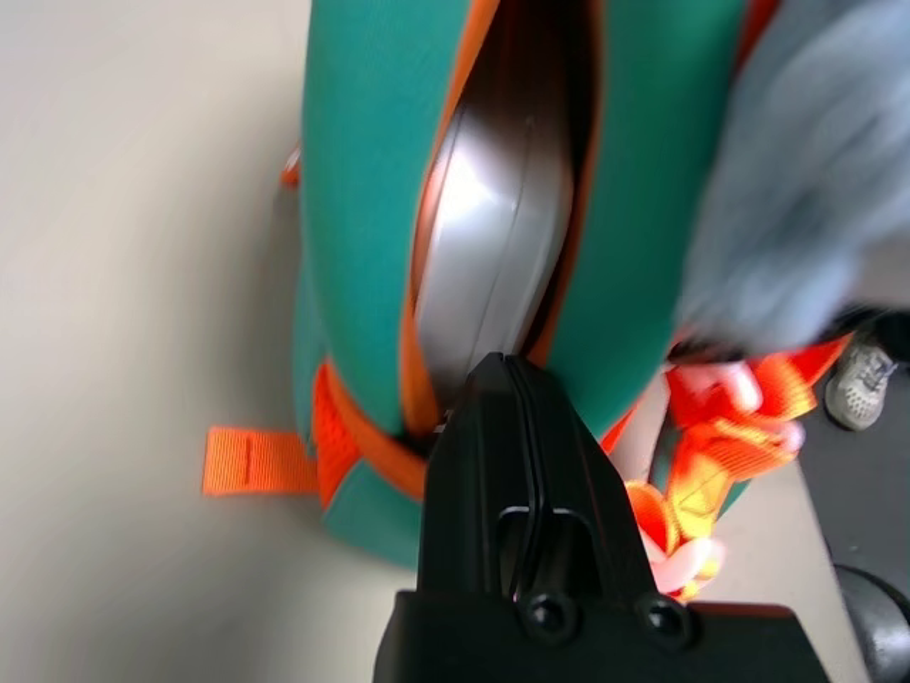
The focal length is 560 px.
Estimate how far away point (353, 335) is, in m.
0.108
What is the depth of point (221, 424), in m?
0.228
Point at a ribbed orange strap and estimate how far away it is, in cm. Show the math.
Location: (248, 461)
Opposite edges: (260, 431), (260, 493)
Span in pixels = 493 - 431 = 62 px
Physical span ≈ 2.5 cm
Depth = focal length × physical span / span in pixels = 560 × 2.5 / 62 = 22.6 cm
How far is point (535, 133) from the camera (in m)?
0.118
